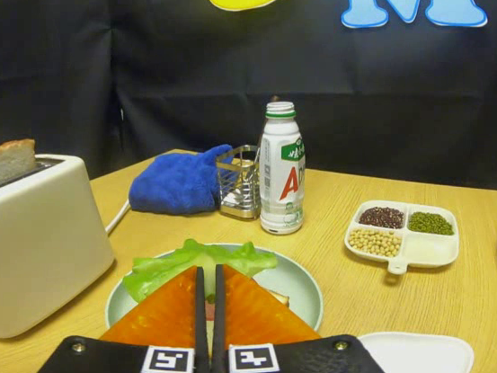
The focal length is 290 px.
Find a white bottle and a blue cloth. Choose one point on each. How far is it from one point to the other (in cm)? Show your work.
White bottle: at (283, 170), depth ≈ 37.4 cm
Blue cloth: at (178, 182), depth ≈ 50.6 cm
Gap across the image ≈ 15.5 cm
Depth gap = 50.6 - 37.4 = 13.2 cm
Distance = √(gap across the image² + depth gap²) = √(15.5² + 13.2²) = 20.4 cm
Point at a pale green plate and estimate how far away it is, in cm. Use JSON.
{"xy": [304, 293], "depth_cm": 24.9}
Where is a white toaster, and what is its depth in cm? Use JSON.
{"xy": [11, 249], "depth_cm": 20.8}
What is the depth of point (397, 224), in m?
0.347
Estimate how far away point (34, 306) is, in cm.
21.9
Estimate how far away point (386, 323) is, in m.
0.193
